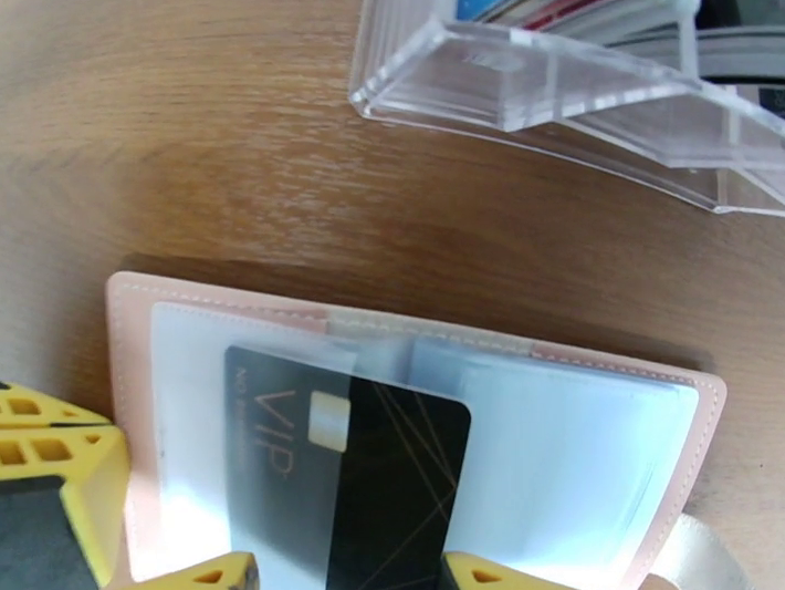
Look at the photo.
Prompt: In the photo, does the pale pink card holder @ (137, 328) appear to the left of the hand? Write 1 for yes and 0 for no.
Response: 1

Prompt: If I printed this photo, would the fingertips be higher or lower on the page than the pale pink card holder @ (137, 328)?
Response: lower

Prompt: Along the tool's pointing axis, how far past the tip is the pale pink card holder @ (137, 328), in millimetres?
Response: 42 millimetres

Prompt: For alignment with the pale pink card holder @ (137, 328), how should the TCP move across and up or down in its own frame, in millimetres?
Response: left: 62 millimetres, then up: 33 millimetres

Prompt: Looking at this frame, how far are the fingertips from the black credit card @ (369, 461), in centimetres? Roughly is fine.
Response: 2 centimetres

